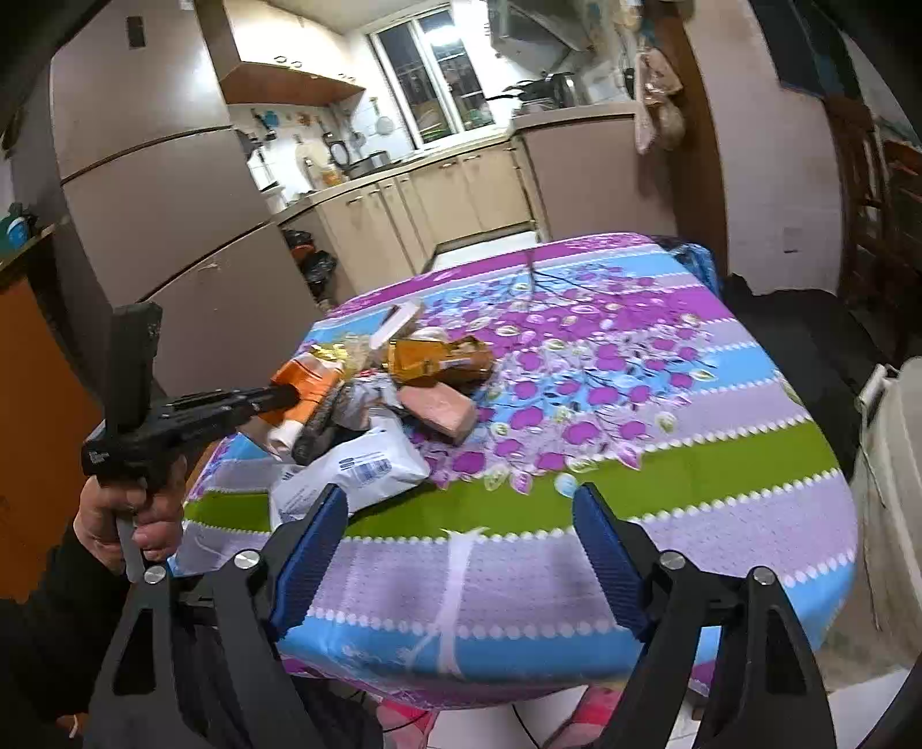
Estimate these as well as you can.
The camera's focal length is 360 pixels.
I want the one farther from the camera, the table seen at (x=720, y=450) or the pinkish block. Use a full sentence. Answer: Between the table and the pinkish block, the greater distance from the camera belongs to the pinkish block.
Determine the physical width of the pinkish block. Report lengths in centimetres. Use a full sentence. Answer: Side to side, the width of the pinkish block is about 3.4 cm.
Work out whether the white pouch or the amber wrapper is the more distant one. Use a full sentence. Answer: Of the white pouch and the amber wrapper, the one farther from the camera is the amber wrapper.
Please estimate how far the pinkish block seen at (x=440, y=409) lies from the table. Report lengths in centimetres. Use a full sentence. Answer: Between the pinkish block and the table, the distance is 19.1 cm.
